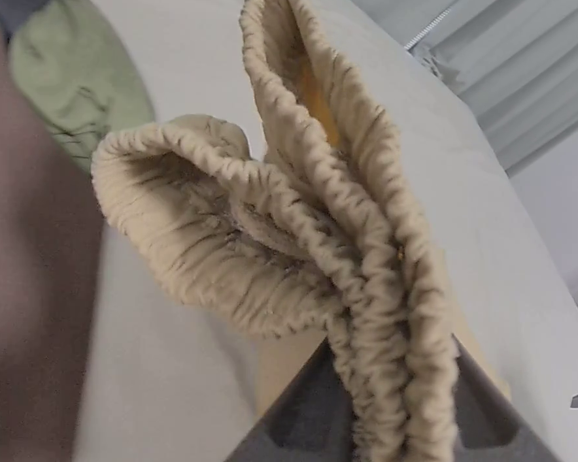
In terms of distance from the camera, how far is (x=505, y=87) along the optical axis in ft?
4.505

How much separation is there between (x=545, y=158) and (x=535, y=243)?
4.115 feet

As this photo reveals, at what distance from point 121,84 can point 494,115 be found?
1.858 meters

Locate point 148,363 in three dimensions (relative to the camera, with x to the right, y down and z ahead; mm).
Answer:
(-80, 76, 193)

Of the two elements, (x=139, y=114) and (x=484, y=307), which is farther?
(x=484, y=307)

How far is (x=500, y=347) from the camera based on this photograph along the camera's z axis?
0.434 metres

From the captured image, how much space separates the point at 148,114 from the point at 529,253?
965 millimetres

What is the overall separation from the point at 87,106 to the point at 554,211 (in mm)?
2356

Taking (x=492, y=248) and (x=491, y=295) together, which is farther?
(x=492, y=248)

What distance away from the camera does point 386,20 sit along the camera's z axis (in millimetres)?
1093

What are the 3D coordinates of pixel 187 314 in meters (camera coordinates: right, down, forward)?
(-0.064, 0.053, 0.221)

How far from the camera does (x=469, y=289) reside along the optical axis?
463 mm

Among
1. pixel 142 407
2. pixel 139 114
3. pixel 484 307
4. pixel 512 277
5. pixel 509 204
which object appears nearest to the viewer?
pixel 142 407

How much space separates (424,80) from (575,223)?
1517 millimetres

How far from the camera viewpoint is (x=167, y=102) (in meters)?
0.278

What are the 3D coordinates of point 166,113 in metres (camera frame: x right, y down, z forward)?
(-0.105, -0.092, 0.273)

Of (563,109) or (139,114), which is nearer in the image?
(139,114)

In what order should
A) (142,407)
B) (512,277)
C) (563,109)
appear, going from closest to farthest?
(142,407) < (512,277) < (563,109)

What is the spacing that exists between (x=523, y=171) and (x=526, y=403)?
2.008 m

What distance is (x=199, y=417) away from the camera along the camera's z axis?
0.637 ft

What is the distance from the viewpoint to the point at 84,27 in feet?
0.651

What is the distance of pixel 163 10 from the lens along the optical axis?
31.5 cm

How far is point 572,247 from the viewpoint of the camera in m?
1.675
